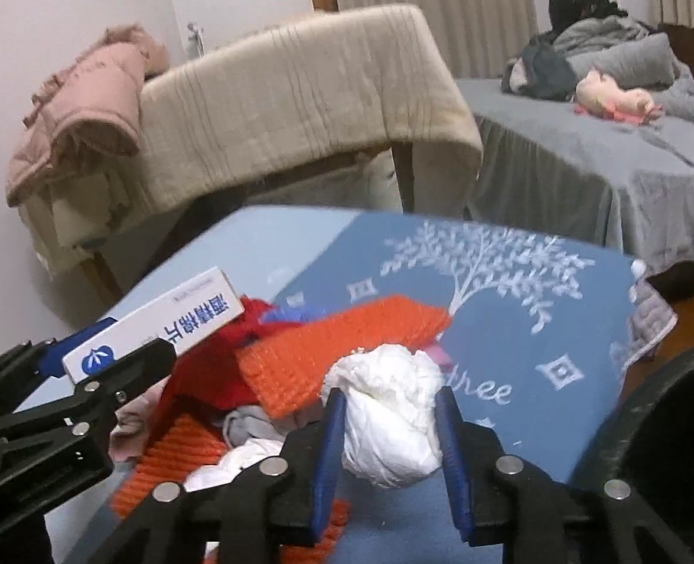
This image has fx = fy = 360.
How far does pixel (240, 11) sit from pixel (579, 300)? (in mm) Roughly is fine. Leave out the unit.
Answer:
2683
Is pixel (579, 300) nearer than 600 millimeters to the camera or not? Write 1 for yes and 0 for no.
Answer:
1
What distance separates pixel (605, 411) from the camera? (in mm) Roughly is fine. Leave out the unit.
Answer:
174
